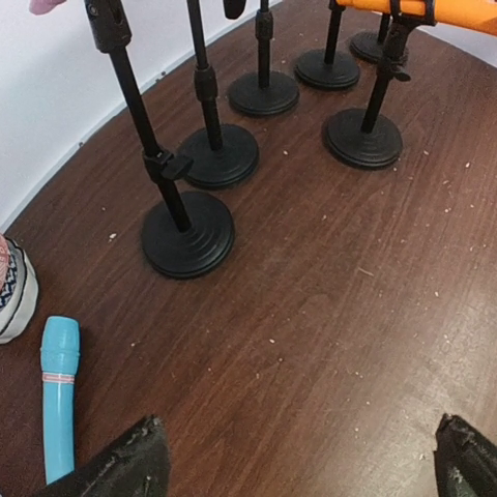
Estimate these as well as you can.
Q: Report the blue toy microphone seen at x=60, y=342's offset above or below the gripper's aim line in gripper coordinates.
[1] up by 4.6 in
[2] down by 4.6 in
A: 2
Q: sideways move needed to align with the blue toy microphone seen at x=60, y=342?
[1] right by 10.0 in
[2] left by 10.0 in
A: 2
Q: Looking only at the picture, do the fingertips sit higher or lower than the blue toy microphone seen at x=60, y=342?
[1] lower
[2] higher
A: 1
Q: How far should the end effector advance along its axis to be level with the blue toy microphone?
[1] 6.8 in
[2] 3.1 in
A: 1
